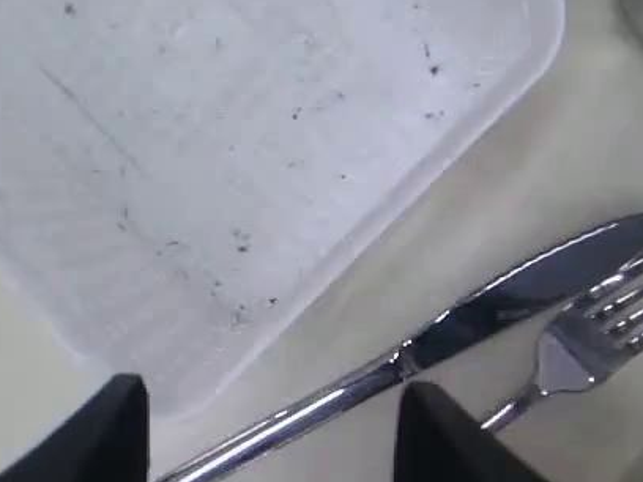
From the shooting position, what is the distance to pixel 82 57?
0.289m

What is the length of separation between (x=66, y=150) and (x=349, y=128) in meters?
0.108

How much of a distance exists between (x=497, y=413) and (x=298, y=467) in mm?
72

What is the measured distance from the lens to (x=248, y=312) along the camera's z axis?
0.923 feet

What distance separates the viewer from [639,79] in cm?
26.6

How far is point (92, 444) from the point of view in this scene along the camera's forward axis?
0.090 m

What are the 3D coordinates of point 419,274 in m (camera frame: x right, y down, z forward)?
(0.034, 0.012, 0.274)

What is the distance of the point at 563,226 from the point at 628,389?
0.057 metres

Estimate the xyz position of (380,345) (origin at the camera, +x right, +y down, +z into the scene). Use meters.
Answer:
(0.021, 0.037, 0.276)

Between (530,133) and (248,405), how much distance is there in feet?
0.449

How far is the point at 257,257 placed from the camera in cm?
28.1

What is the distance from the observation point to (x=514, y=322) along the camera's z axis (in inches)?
10.63

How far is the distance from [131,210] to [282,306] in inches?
2.67

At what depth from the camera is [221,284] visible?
11.12 inches

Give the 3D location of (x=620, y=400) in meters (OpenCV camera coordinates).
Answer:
(0.097, 0.052, 0.266)

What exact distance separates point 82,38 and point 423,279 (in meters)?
0.155

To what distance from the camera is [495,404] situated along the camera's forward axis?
0.889 ft

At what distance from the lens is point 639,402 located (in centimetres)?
26.5
